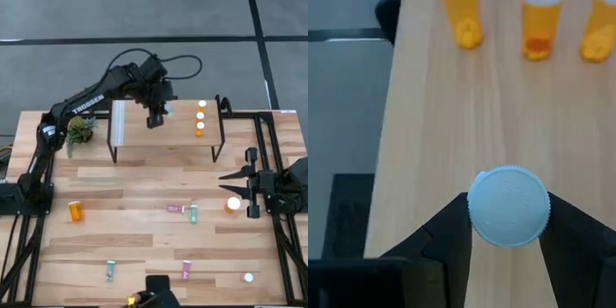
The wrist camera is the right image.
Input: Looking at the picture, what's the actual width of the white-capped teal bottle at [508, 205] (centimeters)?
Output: Maybe 2.6 centimeters.
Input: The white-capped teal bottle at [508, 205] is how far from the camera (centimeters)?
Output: It's about 8.6 centimeters away.
